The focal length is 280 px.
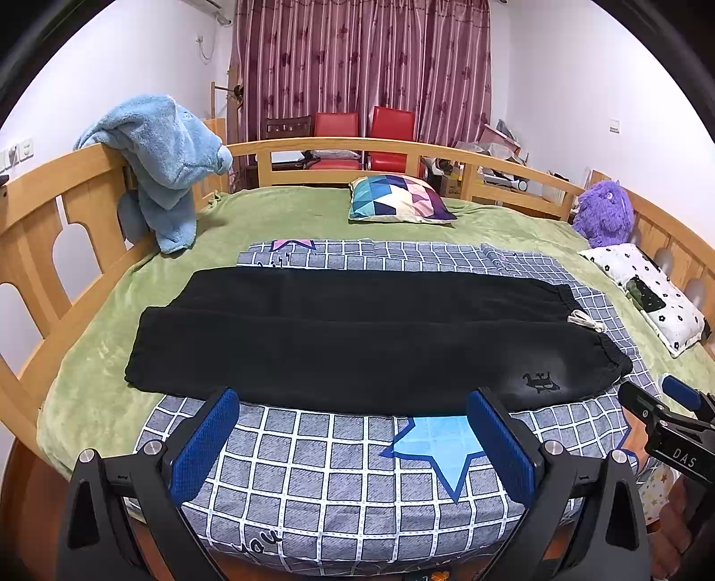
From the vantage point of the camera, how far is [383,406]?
34.1 cm

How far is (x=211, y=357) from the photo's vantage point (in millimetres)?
377

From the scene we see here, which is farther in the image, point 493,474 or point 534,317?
point 534,317

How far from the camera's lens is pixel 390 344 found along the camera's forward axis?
40.4cm

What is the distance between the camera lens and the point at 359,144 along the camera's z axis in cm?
101.0

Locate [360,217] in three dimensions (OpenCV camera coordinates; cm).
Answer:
(2.4, -30.1, 85.3)

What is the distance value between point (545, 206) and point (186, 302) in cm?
162.3

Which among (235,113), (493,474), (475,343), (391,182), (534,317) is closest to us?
(493,474)

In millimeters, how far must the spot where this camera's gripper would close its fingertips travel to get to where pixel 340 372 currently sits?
249

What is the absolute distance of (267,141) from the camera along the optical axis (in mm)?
987

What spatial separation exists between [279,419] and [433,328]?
0.889ft

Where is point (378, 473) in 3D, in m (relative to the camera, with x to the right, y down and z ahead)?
(0.029, 0.184, 0.275)

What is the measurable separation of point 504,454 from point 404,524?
234 mm

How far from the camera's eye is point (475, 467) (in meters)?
0.28

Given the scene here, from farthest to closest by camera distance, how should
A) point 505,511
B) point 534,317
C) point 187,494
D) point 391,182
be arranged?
point 391,182, point 534,317, point 505,511, point 187,494

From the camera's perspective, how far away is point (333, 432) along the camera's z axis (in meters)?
0.32

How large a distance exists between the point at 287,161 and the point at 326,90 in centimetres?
84.9

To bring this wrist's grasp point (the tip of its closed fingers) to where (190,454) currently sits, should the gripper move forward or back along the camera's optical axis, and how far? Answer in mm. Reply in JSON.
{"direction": "back", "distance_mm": 67}

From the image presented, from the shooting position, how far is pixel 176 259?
0.65 metres

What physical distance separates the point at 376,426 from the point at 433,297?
0.988 feet

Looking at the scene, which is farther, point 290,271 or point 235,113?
point 235,113

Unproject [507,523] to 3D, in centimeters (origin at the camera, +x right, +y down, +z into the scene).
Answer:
(18.1, 24.9, 21.2)

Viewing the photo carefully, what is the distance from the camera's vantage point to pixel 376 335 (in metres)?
0.42

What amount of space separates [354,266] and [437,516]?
20.18 inches

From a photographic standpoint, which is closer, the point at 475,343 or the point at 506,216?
the point at 475,343

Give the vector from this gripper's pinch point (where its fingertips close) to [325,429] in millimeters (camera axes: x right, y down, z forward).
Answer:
(-34, 111, 187)

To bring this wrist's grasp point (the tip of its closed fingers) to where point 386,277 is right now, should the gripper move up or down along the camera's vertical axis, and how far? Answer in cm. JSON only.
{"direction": "up", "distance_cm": 10.6}
